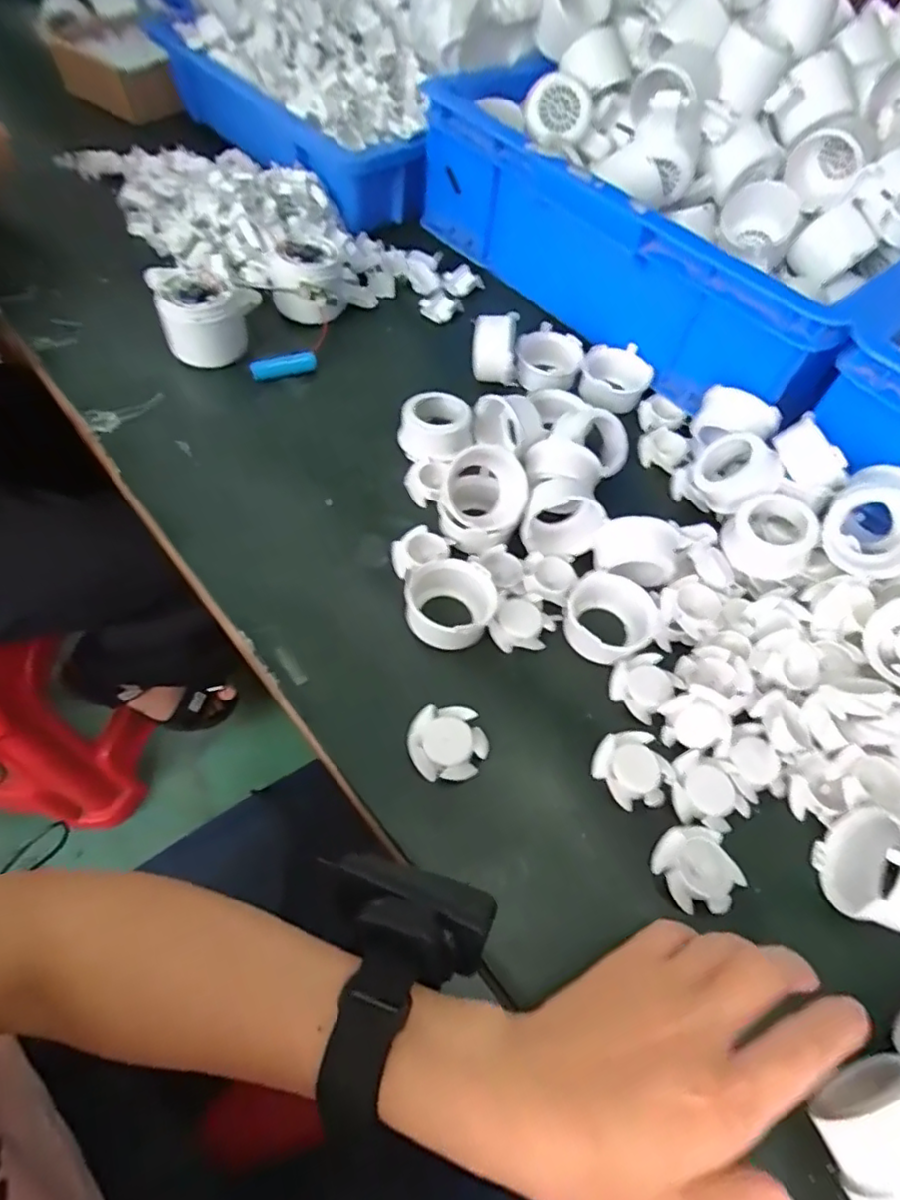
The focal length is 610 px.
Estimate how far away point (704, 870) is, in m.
0.304
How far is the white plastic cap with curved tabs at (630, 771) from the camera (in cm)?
33.6
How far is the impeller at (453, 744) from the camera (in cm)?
33.6
